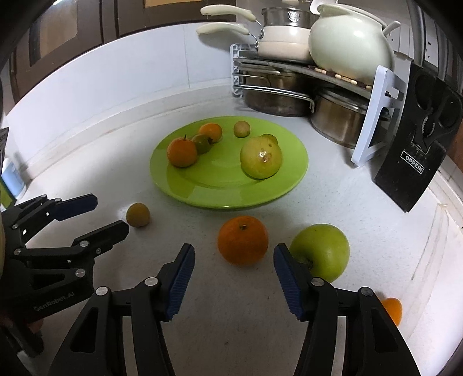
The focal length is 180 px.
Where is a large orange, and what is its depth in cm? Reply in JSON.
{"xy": [182, 154], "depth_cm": 21.1}
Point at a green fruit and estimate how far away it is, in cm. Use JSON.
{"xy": [320, 245], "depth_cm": 10.9}
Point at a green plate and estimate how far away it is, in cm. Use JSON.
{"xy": [216, 182], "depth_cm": 21.2}
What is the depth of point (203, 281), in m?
0.138
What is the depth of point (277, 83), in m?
0.304
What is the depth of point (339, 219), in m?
0.175
